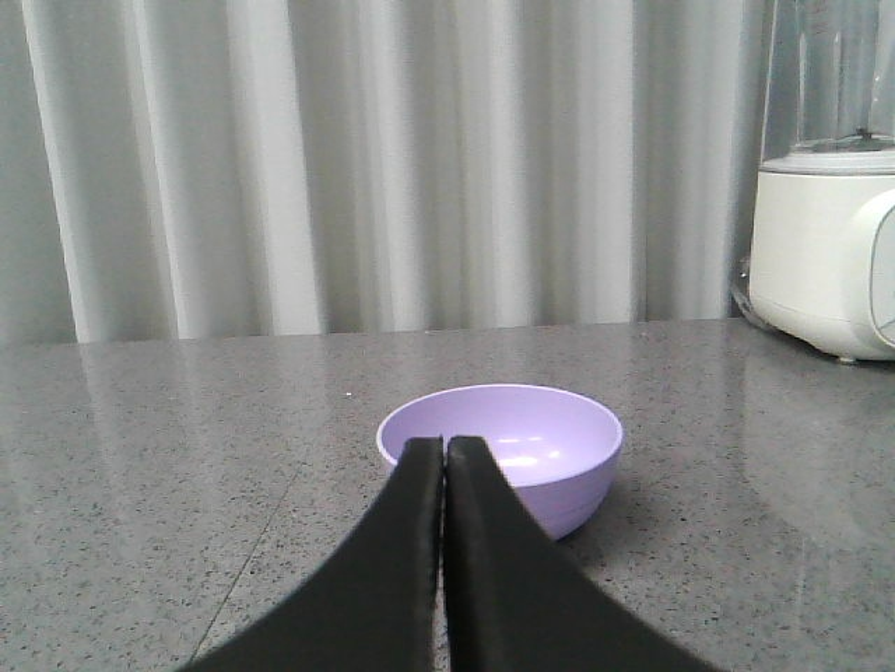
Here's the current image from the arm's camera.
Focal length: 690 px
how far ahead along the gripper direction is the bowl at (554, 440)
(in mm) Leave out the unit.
260

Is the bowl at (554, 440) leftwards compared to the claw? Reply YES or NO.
NO

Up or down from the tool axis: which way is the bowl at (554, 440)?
down

